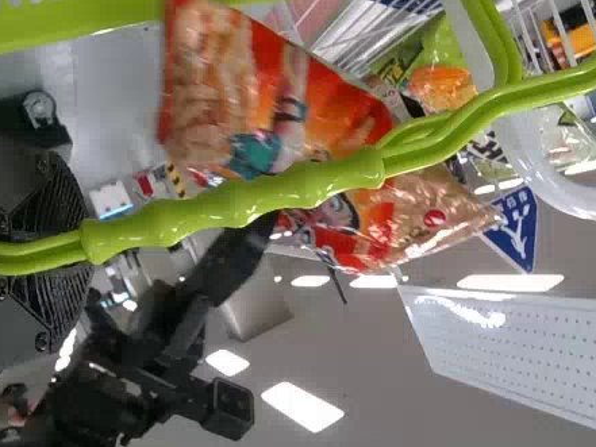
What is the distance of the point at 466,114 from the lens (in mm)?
156

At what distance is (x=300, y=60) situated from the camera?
329mm

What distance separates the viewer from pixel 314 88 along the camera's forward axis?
333mm

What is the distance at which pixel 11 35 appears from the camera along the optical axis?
302mm

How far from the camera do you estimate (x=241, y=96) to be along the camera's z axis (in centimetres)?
32.0

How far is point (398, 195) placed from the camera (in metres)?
0.398

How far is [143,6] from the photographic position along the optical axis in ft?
1.059

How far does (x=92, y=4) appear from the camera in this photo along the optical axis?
1.032 ft

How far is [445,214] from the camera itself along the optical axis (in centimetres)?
40.8
